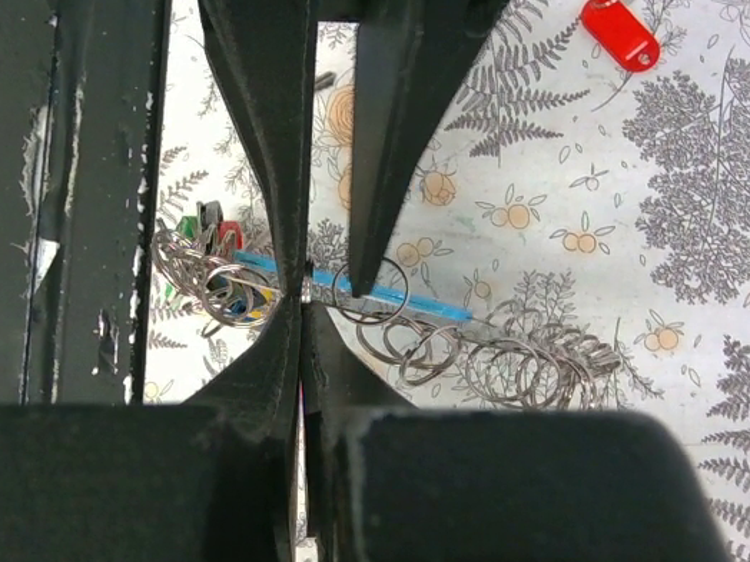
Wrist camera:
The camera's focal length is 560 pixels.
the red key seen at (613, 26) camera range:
11.5 inches
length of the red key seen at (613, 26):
1.9 inches
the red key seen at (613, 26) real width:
0.9 inches
